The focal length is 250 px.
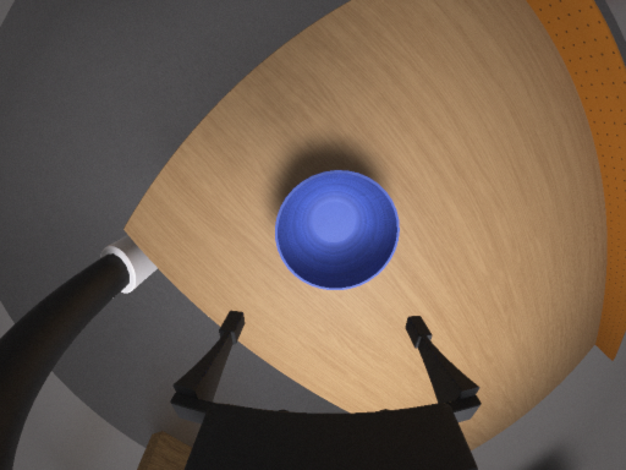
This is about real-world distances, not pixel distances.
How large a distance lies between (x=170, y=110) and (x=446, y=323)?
129.7cm

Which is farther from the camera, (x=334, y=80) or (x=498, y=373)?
(x=498, y=373)

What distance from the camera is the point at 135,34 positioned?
2.485 ft

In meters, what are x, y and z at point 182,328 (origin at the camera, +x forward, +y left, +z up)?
(1.296, 0.802, -0.576)

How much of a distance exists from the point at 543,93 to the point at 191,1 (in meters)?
1.461

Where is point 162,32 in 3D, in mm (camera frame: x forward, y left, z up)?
(776, 765, 1025)

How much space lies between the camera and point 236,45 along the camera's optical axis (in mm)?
840

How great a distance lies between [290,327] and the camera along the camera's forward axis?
380mm

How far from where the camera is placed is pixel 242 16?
0.788 m

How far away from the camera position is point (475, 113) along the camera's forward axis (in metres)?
0.276

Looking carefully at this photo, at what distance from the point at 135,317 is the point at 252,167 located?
5.298 ft

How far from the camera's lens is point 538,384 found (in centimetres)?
52.9

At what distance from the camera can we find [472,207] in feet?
1.052

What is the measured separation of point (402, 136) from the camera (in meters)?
0.291

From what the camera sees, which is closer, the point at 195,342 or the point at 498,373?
the point at 498,373

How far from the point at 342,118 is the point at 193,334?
149.1cm

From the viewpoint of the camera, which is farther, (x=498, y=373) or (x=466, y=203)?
(x=498, y=373)
